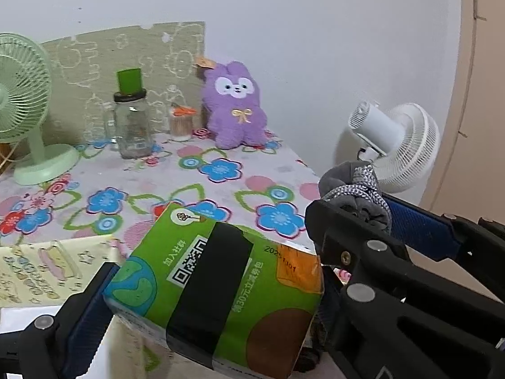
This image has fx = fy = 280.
Input: Estimate the camera's range to the green lid. (in cm)
Output: Around 50.9cm.
Input: Estimate the camera's range to the green desk fan. (in cm)
Output: Around 36.8cm.
Input: Estimate the camera's range to the flowered tablecloth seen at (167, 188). (in cm)
Output: Around 48.3cm.
Input: Estimate the camera's range to the green tissue pack. (in cm)
Output: Around 9.2cm.
Input: Estimate the camera's range to the pale yellow printed box. (in cm)
Output: Around 22.7cm.
Input: Estimate the camera's range to the purple plush bunny. (in cm)
Output: Around 59.2cm.
